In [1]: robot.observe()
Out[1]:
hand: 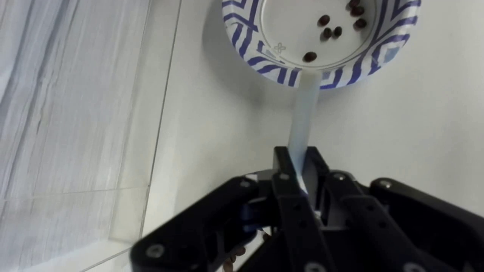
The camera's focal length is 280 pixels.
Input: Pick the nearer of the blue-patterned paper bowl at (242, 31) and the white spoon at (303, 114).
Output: The white spoon.
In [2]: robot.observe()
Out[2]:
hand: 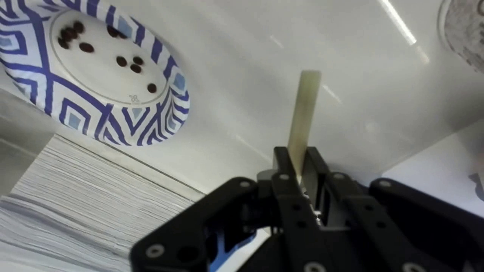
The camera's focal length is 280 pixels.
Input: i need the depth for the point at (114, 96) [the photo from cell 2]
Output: About 28.0cm.
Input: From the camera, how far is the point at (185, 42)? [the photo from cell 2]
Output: About 22.6cm.
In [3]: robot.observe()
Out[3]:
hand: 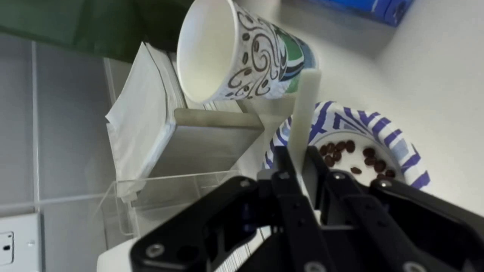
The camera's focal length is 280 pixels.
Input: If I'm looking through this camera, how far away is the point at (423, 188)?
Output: About 17.4cm.
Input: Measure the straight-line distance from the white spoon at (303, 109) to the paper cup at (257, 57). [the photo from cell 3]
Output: About 7.1cm.
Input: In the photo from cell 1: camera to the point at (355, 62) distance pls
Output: About 21.8cm.
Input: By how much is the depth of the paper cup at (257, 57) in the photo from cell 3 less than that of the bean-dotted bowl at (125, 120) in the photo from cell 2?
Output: 7.2cm.
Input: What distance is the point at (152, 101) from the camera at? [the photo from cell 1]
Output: About 26.7cm.
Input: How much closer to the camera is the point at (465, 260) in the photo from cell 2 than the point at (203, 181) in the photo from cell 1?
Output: 16.0cm.
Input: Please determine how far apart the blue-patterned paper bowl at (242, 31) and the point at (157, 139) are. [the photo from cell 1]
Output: About 12.5cm.
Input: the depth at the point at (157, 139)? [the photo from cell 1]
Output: About 26.4cm.
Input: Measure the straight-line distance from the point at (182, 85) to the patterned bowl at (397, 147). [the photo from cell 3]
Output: About 17.7cm.
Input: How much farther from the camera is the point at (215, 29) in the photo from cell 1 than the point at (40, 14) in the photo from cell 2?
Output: 7.1cm.
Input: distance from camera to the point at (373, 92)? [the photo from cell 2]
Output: About 23.7cm.
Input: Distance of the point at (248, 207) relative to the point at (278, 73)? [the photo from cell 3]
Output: About 14.7cm.
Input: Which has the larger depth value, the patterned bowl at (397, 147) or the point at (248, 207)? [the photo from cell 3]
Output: The patterned bowl at (397, 147).
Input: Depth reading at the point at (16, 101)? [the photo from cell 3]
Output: About 38.0cm.
